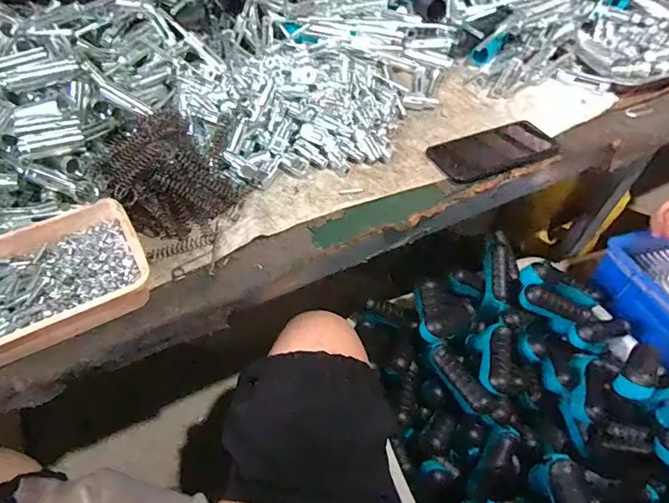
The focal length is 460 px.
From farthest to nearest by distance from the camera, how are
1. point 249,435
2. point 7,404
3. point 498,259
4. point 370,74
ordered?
point 498,259, point 370,74, point 249,435, point 7,404

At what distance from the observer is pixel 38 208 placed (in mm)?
518

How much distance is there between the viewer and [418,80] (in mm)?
746

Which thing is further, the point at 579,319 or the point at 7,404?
the point at 579,319

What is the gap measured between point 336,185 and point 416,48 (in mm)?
334

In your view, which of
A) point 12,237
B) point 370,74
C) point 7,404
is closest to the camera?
point 7,404

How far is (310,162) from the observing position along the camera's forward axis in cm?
60.7

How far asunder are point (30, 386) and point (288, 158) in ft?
1.29

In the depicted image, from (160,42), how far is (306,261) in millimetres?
415

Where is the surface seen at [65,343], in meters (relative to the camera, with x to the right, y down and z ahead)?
(-0.272, 0.093, 0.429)

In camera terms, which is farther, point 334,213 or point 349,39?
point 349,39

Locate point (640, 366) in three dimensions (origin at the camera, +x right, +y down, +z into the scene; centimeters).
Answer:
(37.1, 14.3, 59.8)

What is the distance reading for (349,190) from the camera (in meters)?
0.58

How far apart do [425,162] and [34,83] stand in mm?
512

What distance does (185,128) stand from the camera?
0.54 metres

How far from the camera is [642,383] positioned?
22.17 inches

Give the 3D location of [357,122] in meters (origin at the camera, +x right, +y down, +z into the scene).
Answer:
(0.027, -0.170, 0.618)

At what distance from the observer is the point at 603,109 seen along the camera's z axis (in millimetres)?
737

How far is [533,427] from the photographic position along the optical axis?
0.72m

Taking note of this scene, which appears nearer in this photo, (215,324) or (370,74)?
(215,324)

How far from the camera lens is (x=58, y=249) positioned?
0.48 meters

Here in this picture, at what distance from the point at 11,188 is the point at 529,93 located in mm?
743

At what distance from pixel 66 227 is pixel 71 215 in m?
0.01
